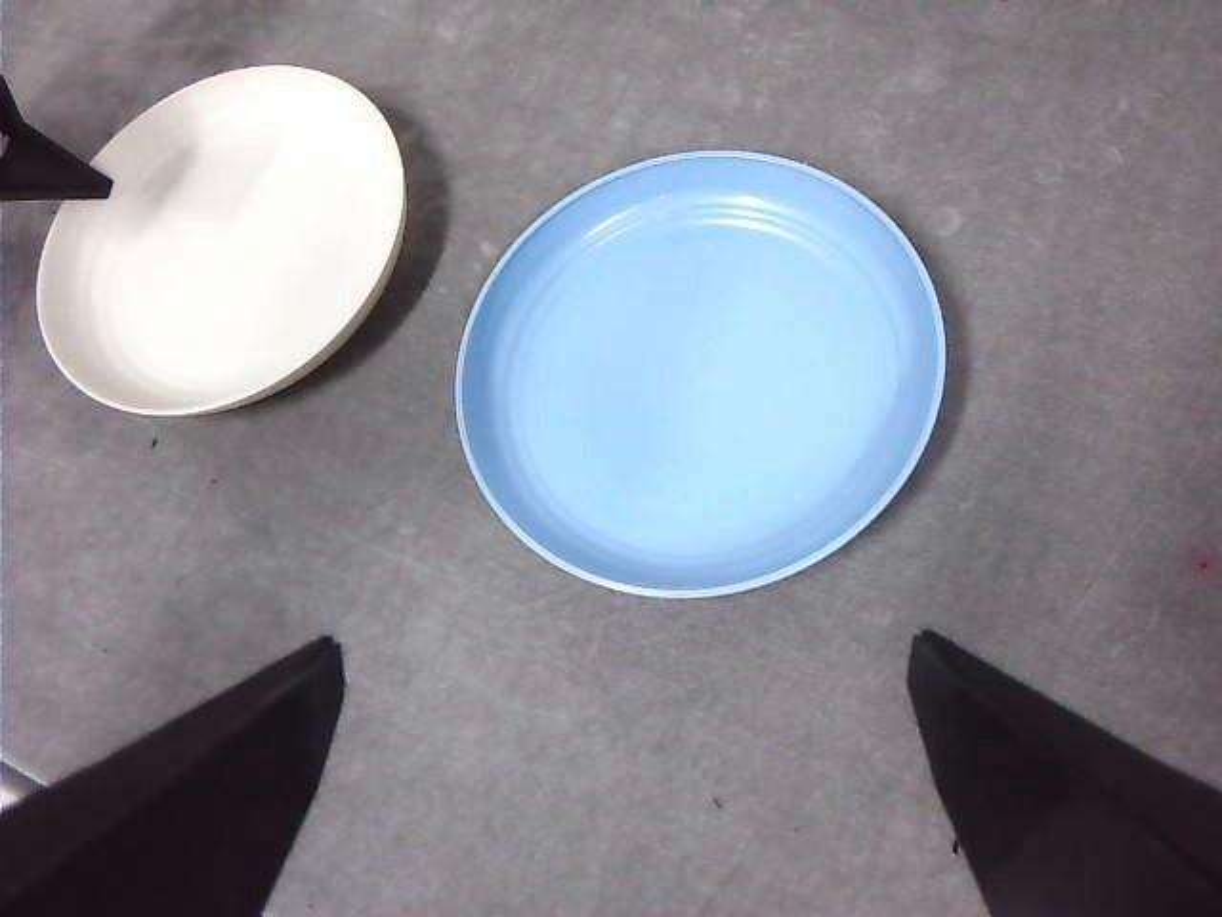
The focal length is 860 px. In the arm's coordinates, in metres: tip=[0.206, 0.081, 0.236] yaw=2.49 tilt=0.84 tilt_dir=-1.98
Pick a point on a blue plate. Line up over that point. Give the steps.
Blue plate: pixel (697, 373)
Going straight down, the gripper lands at: (777, 780)
Gap right in the image ≈ -0.022 m
Gap up in the image ≈ 0.164 m
Image right, in the arm's axes = (cos(yaw), sin(yaw)) = (cos(2.49), sin(2.49)) = (-0.795, 0.606)
Image up, in the arm's axes = (-sin(yaw), cos(yaw)) = (-0.606, -0.795)
Move = gap right × image right + gap up × image up = -0.022 × (-0.795, 0.606) + 0.164 × (-0.606, -0.795) = (-0.082, -0.144) m
Target = tip + move = (0.206, 0.081) + (-0.082, -0.144) = (0.124, -0.063) m
Distance to move = √((-0.082)² + (-0.144)²) = 0.166 m
Already lined up (within 0.02 m)? 0.166 ≥ 0.02, so no
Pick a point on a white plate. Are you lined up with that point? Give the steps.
White plate: pixel (212, 237)
Going straight down, the gripper lands at: (777, 780)
Gap right in the image ≈ -0.276 m
Gap up in the image ≈ 0.270 m
Image right, in the arm's axes = (cos(yaw), sin(yaw)) = (cos(2.49), sin(2.49)) = (-0.795, 0.606)
Image up, in the arm's axes = (-sin(yaw), cos(yaw)) = (-0.606, -0.795)
Move = gap right × image right + gap up × image up = -0.276 × (-0.795, 0.606) + 0.270 × (-0.606, -0.795) = (0.056, -0.382) m
Target = tip + move = (0.206, 0.081) + (0.056, -0.382) = (0.262, -0.301) m
Distance to move = √(0.056² + (-0.382)²) = 0.386 m
Lined up (within 0.02 m)? 0.386 ≥ 0.02, so no
